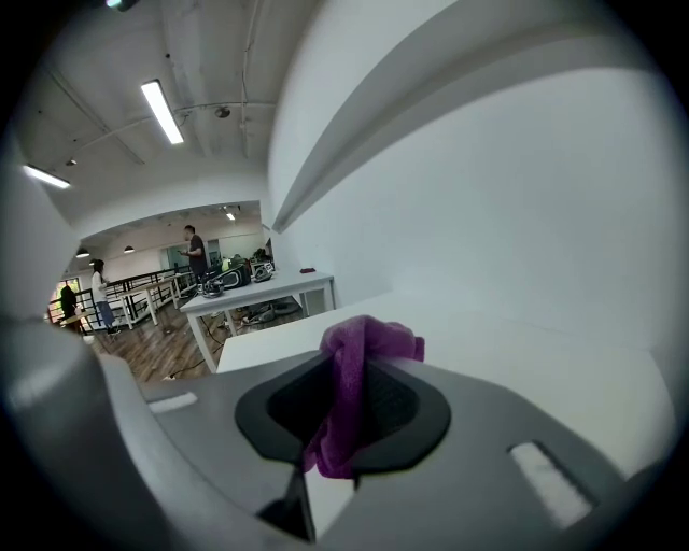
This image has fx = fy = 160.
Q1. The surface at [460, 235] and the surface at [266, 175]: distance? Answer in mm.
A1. ~3636 mm

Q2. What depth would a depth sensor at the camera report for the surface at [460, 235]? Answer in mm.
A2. ~357 mm

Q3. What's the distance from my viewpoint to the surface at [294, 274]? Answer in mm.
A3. ~1359 mm

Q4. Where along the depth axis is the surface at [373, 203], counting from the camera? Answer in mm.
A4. ~631 mm

